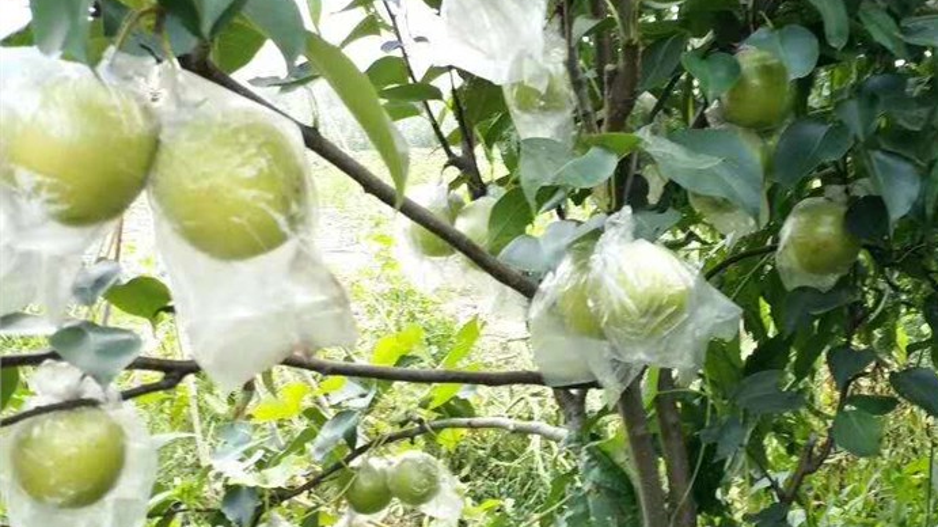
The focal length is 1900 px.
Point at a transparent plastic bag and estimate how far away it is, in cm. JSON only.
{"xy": [240, 235], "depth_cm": 90.9}
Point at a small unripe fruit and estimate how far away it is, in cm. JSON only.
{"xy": [231, 184], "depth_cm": 89.9}
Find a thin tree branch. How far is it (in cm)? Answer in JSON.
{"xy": [379, 186], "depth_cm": 115.0}
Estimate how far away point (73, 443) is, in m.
1.11
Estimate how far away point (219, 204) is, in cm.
90.0
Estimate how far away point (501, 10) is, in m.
1.17
